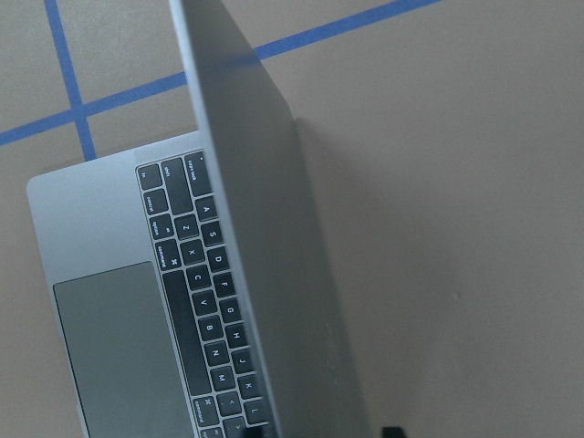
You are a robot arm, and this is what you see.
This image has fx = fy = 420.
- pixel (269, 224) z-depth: 14.5 cm.
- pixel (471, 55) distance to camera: 29.5 cm.
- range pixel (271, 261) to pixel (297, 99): 20.4 cm.
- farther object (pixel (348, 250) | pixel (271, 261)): Pixel (348, 250).
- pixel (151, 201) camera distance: 32.2 cm.
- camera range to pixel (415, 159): 30.1 cm.
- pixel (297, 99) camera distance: 31.2 cm.
